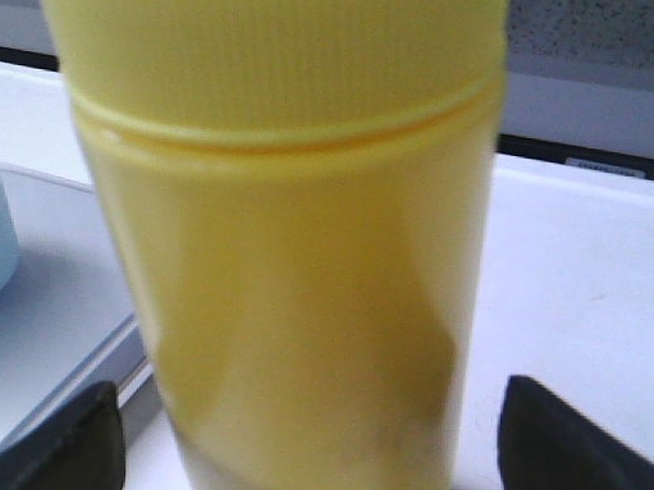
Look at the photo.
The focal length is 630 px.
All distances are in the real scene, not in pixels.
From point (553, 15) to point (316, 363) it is 260 mm.
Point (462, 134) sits 89 mm from the camera.
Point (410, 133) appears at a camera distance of 81 mm.
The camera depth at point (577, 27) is 294 mm.
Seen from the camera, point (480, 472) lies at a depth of 198 mm.
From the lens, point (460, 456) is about 203 mm away.
